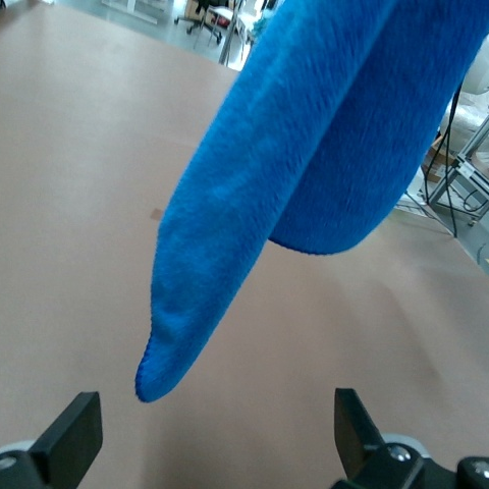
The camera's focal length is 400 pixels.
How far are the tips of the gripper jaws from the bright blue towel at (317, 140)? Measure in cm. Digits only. 11.1
